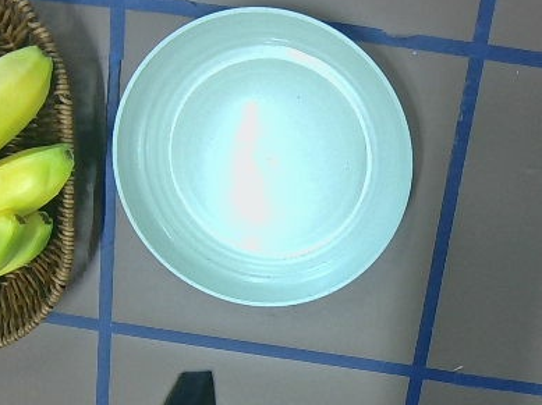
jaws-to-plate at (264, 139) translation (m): left by 0.09, up by 0.04, forward by 0.29
